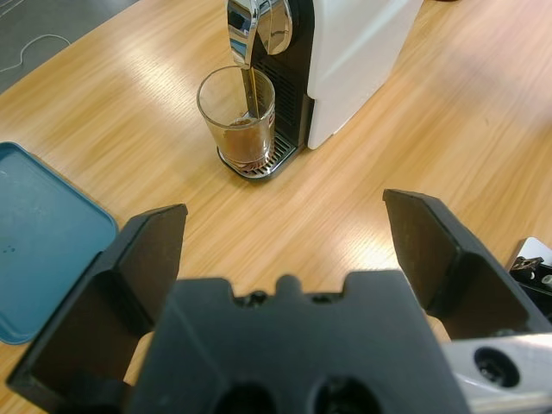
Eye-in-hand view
1. What distance is the shiny spout at (260, 26) from the camera at? Give it in inches. Number only.
7.1
2. I want to know how far the little metal drip grate at (260, 165) is from the camera. Give it in inches. Number only.
12.0
3. Find the distance between the coffee at (247, 137) and the camera. Give it in inches. Number only.
9.9
4. How far from the camera would you say the point at (409, 189) is? Give it in inches. Number only.
13.1
5. Next: the point at (379, 288) or the point at (541, 241), which is closer to the camera?
point at (379, 288)
6. Ranking the point at (300, 34) and the point at (222, 376) by distance from the camera, which comes out farther?
point at (300, 34)
7. Judge whether the point at (87, 346) lies more than 1 inch away from the camera.
yes
8. How far is the point at (108, 162) from me, looking through this camera? Give it in inches. Number only.
13.2
